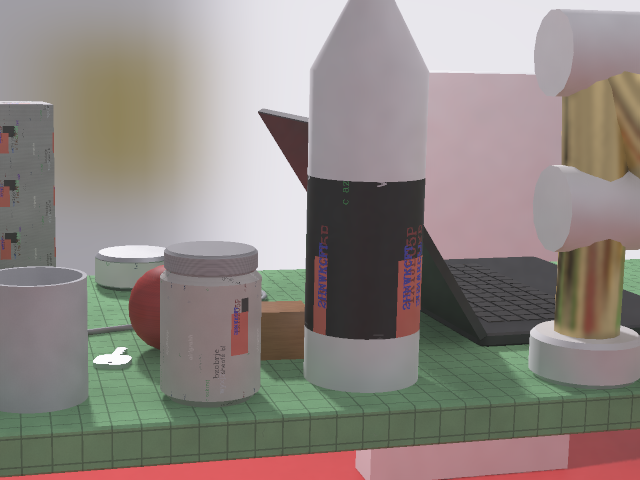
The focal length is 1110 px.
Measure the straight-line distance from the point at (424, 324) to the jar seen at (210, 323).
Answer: 32.1cm
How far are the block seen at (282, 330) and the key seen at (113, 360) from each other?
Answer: 13.5cm
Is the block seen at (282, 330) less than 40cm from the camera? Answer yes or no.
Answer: No
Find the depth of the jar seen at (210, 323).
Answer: 75.2cm
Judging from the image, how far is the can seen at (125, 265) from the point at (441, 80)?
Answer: 189.7cm
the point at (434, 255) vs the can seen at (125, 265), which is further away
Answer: The can seen at (125, 265)
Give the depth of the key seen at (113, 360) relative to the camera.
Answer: 86.6cm
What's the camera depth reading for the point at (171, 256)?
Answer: 75.9cm
